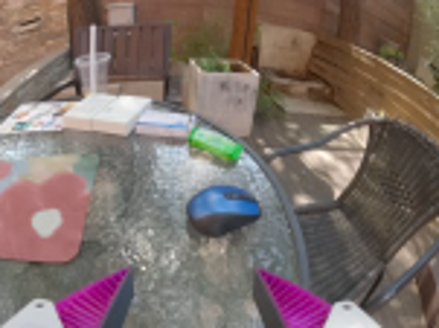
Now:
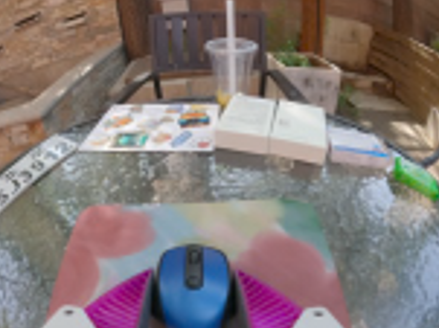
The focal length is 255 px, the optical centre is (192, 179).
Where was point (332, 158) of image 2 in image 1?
[137, 131]
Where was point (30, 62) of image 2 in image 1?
out of view
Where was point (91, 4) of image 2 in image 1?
[46, 10]
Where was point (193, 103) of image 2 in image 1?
[70, 101]
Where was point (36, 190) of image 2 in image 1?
out of view
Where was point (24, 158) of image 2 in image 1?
out of view
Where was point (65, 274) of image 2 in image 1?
out of view
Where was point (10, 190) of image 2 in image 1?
out of view
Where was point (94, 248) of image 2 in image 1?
out of view
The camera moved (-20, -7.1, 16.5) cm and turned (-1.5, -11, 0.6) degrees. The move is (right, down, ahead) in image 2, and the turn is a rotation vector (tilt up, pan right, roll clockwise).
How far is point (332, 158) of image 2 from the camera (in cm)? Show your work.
In image 1: (137, 131)
Lens distortion: too large to triangulate
Depth ≈ 30.2 cm
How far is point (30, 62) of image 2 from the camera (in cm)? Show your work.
In image 1: out of view, so can't triangulate
Depth ≈ 262.8 cm
